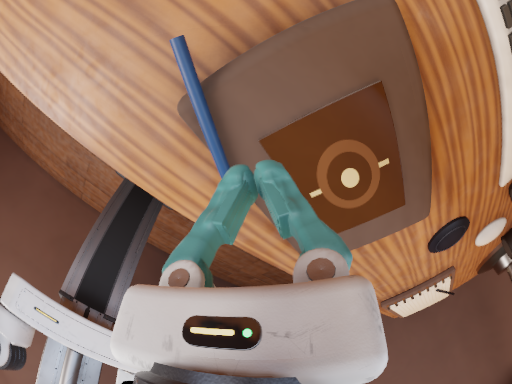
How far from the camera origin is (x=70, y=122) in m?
0.231

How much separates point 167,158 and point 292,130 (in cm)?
17.5

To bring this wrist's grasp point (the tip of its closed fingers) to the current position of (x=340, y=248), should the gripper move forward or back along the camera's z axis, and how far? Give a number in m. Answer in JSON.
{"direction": "back", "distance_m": 0.055}

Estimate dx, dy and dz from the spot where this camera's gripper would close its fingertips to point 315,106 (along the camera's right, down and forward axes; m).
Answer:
(0.058, -0.075, 0.069)

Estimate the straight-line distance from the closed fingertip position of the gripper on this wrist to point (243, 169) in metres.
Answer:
0.015

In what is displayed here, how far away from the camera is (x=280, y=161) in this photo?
23.2cm

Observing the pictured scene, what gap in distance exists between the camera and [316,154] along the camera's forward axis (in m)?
0.224

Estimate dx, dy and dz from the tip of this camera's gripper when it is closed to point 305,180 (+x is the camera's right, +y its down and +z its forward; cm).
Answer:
(5.8, -0.5, 12.5)

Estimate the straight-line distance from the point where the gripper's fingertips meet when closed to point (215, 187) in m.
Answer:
0.196

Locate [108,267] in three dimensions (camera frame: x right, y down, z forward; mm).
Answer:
(-509, 261, 584)

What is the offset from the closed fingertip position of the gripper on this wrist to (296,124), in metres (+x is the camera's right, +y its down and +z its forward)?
(0.040, -0.058, 0.080)

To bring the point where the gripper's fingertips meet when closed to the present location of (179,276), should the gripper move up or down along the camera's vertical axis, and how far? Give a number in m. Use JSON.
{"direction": "down", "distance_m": 0.040}

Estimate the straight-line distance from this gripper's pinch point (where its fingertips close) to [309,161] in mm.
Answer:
125

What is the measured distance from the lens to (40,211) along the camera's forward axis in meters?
1.067

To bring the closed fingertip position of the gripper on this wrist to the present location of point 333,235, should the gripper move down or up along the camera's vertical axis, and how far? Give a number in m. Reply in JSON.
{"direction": "down", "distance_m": 0.024}

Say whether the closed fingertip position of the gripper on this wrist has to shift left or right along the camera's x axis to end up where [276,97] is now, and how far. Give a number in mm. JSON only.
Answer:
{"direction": "right", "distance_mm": 19}

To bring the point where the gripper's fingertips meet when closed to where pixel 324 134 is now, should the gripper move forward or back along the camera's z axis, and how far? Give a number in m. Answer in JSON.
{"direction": "forward", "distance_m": 0.085}

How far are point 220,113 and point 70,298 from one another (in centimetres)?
70.6

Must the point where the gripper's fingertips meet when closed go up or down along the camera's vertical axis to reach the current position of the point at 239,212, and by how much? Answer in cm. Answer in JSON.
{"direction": "down", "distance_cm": 1.9}

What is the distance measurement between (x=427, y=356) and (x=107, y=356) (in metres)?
2.113
